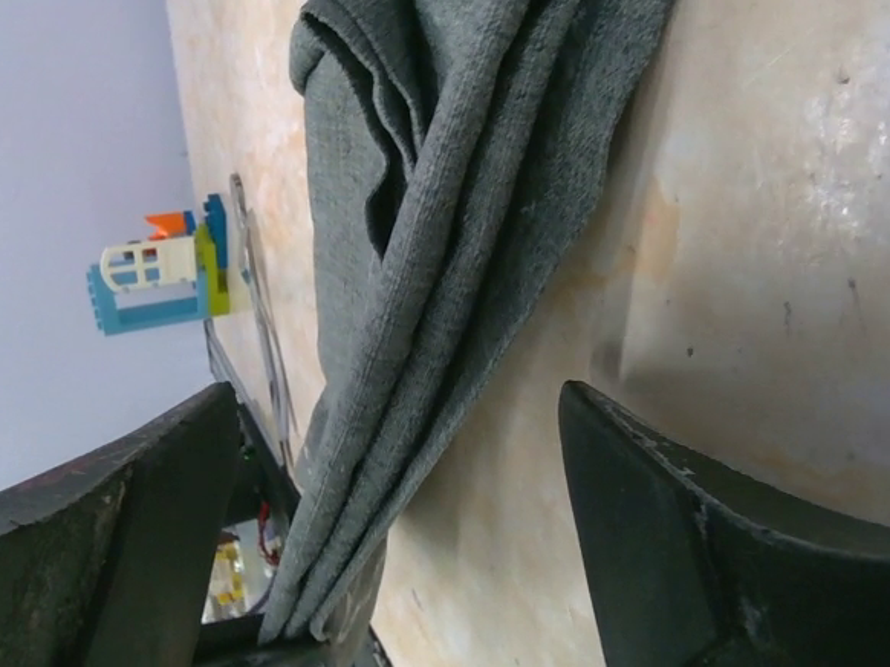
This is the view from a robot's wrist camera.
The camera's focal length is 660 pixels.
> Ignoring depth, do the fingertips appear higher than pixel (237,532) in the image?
yes
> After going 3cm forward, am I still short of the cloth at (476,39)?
yes
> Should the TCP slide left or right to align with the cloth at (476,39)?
right
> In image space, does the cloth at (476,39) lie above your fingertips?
yes
